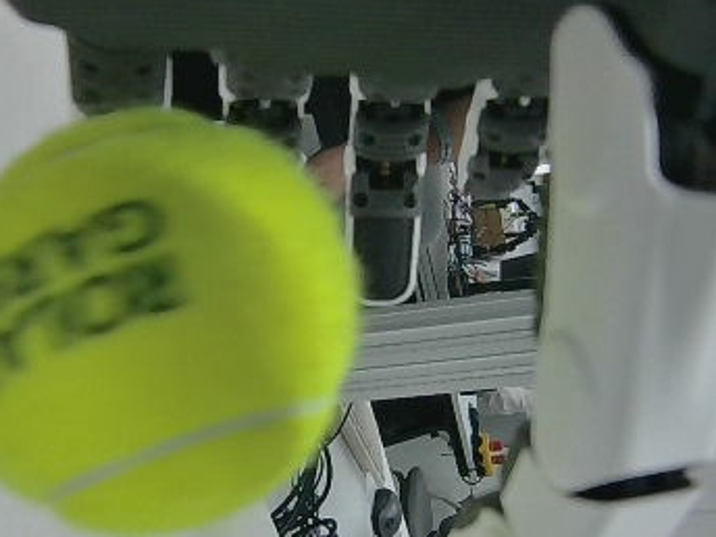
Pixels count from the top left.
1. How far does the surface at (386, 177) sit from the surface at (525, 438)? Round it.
12 centimeters.
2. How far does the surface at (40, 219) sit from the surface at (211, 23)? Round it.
3 centimeters.
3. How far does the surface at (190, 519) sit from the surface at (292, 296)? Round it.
3 centimeters.
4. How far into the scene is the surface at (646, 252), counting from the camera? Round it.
8 centimeters.
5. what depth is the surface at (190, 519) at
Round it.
11 centimeters.
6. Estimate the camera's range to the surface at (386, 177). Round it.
21 centimeters.
